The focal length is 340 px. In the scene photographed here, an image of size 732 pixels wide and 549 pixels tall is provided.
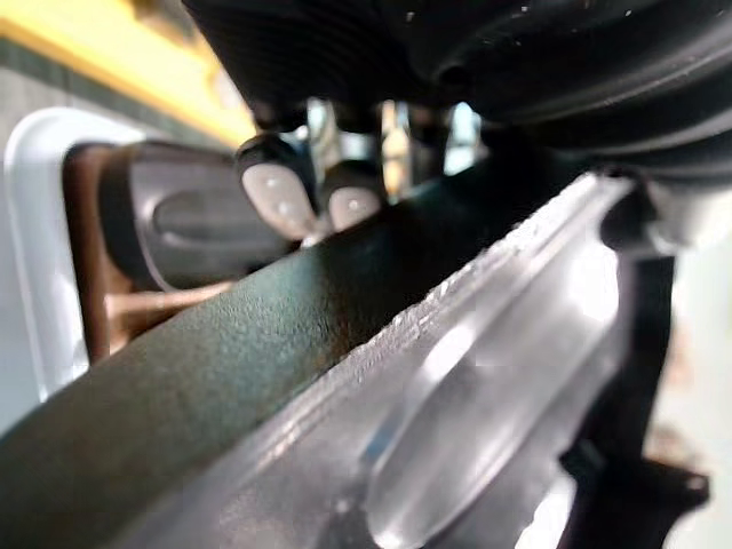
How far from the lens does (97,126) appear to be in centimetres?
27.9

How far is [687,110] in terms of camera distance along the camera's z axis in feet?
0.159

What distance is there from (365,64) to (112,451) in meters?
0.080

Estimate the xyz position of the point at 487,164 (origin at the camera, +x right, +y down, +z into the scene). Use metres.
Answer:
(0.029, -0.031, 0.091)

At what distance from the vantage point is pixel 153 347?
5.6 cm

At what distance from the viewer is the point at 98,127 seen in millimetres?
279

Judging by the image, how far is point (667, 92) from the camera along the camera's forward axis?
49mm

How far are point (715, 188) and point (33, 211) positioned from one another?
1.176ft

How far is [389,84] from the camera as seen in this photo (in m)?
0.078

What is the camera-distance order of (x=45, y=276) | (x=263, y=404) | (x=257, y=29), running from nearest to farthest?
(x=263, y=404)
(x=257, y=29)
(x=45, y=276)

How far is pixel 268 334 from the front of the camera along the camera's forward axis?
0.055 metres

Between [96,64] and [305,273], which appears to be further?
[96,64]

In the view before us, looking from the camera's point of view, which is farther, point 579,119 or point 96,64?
point 96,64

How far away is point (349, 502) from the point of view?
0.415ft

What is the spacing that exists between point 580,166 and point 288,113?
74mm

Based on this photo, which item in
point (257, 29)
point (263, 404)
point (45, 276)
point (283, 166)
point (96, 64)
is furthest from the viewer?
point (96, 64)

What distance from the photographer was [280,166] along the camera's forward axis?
0.103m

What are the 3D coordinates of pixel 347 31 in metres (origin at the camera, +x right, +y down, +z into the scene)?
(-0.006, -0.048, 0.067)

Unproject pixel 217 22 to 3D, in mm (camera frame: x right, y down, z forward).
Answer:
(-31, -51, 68)

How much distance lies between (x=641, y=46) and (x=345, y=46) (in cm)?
5.1

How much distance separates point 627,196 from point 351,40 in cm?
10.4

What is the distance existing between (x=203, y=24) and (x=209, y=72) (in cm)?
95.0

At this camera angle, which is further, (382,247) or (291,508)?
(291,508)
